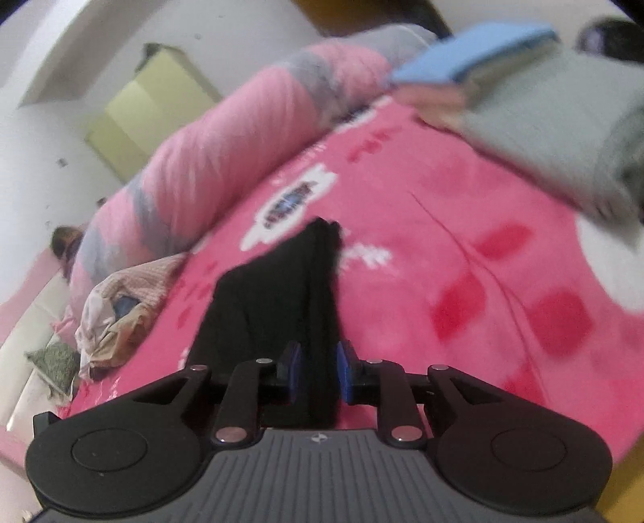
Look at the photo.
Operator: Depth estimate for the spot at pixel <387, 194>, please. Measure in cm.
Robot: 38.2
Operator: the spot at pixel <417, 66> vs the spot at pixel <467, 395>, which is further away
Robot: spot at pixel <417, 66>
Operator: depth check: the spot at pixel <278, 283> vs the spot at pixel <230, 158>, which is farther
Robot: spot at pixel <230, 158>
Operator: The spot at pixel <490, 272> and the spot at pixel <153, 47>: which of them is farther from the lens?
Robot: spot at pixel <153, 47>
